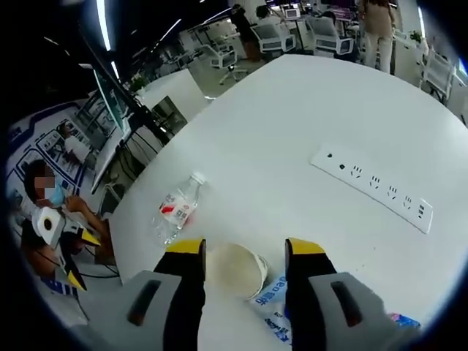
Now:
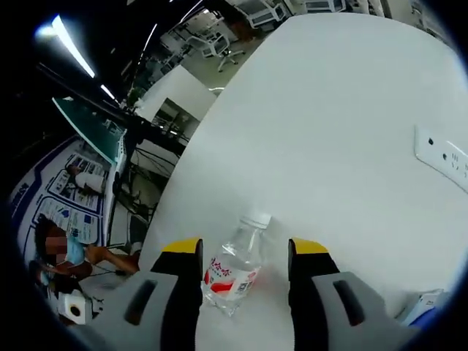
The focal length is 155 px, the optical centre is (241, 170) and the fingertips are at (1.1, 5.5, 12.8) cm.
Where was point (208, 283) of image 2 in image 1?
[161, 208]
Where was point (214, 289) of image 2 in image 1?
[163, 211]
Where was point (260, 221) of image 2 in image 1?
[200, 179]
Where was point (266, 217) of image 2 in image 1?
[204, 178]
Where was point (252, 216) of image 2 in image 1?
[196, 174]
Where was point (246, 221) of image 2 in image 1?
[192, 176]
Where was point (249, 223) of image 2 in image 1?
[193, 177]
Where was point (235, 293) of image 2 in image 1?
[173, 216]
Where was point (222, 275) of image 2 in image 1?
[170, 201]
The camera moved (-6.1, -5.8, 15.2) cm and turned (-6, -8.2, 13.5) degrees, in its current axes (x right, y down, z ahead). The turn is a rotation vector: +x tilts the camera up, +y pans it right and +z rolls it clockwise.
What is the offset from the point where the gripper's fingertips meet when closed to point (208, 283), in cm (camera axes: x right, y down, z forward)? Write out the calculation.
Same point in image 1: (161, 208)
Lens distortion: too large to triangulate
Depth: about 14.4 cm
Right of the camera: about -3.9 cm
Down from the camera: about 13.4 cm
Offset = (right, down, depth) - fingertips = (-3.9, 13.4, 14.4) - (1.1, 5.5, 12.8) = (-5.0, 7.9, 1.6) cm
Between the fingers? no
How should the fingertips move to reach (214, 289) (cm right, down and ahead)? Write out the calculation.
Same point in image 1: (163, 211)
Lens distortion: too large to triangulate
Depth: about 13.6 cm
Right of the camera: about -3.1 cm
Down from the camera: about 13.6 cm
Offset = (right, down, depth) - fingertips = (-3.1, 13.6, 13.6) - (1.1, 5.5, 12.8) = (-4.2, 8.1, 0.8) cm
Between the fingers? no
